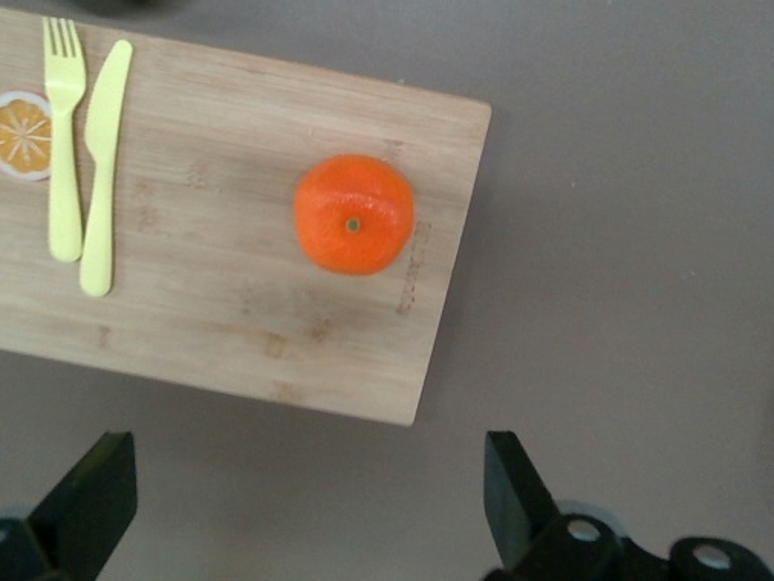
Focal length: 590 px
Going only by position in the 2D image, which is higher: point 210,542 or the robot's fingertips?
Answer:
the robot's fingertips
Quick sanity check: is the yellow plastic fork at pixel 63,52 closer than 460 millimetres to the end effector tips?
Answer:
yep
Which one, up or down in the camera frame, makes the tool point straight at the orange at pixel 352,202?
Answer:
up
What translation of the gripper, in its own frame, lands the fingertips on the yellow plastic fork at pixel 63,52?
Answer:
169 millimetres to the left, 149 millimetres up, 218 millimetres forward
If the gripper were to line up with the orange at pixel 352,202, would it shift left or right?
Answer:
right
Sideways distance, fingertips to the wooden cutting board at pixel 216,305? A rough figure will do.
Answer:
83 millimetres to the left
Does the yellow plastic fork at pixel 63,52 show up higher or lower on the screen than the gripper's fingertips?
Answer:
higher
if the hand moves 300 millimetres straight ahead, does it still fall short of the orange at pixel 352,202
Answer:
nope
